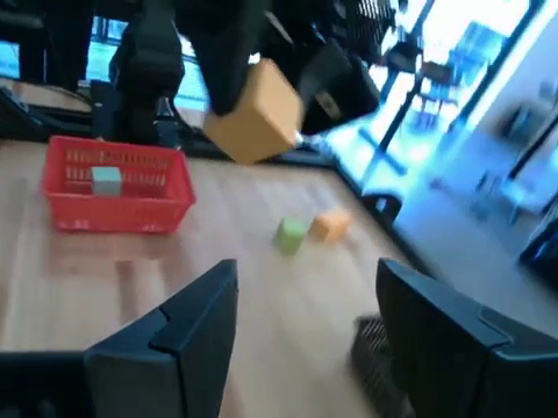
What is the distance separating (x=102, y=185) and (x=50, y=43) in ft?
1.50

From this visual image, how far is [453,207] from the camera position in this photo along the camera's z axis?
3.09 metres

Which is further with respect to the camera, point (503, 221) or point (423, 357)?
point (503, 221)

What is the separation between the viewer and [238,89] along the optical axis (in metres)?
0.17

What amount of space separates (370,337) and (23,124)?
495mm

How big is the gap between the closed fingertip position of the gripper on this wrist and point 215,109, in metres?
0.09

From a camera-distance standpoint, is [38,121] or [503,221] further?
[503,221]

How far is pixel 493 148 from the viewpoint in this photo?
13.490 ft

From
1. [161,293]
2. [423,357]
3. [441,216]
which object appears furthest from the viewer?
[441,216]

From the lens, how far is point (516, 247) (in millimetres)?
2890

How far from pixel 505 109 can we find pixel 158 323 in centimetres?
473.6

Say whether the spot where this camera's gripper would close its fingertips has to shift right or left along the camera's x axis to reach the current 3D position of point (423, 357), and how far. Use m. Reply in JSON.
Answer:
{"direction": "right", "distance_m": 0.020}

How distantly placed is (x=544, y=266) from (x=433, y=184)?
1074mm

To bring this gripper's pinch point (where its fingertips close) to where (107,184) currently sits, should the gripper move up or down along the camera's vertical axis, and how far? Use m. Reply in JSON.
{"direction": "up", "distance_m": 0.048}

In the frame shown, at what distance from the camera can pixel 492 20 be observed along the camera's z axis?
12.678 feet

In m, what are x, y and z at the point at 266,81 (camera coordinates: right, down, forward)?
(-0.005, -0.057, 0.168)

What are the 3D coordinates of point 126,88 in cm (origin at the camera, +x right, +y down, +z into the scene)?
(-20.6, -16.2, 50.6)

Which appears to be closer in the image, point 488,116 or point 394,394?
point 394,394

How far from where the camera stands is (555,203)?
10.450 feet

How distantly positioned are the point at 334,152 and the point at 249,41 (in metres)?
0.62

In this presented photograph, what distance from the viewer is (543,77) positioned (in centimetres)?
373.0

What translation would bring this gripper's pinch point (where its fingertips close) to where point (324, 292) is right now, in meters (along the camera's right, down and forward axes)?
(0.047, 0.083, 0.357)

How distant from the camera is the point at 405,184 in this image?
10.221 ft

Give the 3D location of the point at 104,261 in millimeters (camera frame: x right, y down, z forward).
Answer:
(-179, 54, 383)

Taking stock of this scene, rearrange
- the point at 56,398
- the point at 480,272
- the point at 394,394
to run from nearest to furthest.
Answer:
the point at 56,398, the point at 394,394, the point at 480,272

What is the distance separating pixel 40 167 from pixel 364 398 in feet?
1.50

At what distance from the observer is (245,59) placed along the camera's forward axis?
170 millimetres
